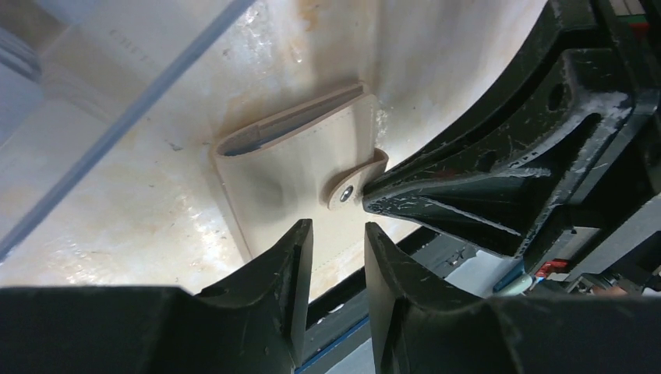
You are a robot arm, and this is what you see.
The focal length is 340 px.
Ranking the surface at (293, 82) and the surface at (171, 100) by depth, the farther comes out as the surface at (293, 82).
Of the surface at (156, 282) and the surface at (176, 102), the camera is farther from the surface at (156, 282).
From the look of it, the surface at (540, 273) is 151 mm from the camera.
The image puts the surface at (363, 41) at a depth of 147 mm.
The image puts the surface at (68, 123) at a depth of 100 mm.
